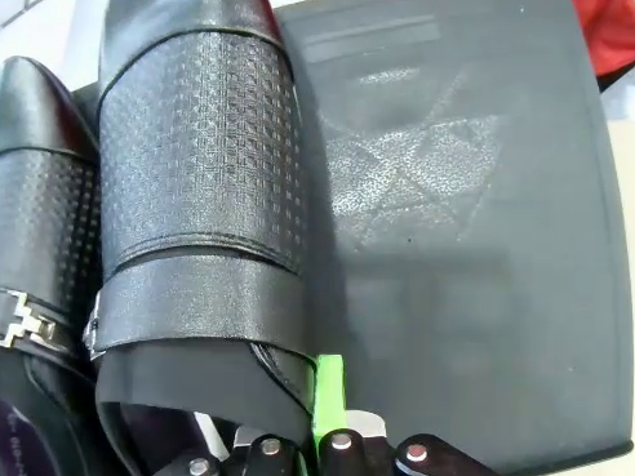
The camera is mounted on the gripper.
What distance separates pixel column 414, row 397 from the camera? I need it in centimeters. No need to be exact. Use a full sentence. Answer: Relative to the camera, pixel column 414, row 397 sits at a depth of 21 centimeters.
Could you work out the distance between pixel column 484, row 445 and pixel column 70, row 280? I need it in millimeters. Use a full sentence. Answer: Pixel column 484, row 445 and pixel column 70, row 280 are 208 millimeters apart.
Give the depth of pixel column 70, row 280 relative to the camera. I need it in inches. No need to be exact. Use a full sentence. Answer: From where the picture was taken, pixel column 70, row 280 is about 7 inches away.
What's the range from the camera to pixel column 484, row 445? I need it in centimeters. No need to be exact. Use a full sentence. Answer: The estimated depth of pixel column 484, row 445 from the camera is 20 centimeters.
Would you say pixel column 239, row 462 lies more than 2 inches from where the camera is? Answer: yes
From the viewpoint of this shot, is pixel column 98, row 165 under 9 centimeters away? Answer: no
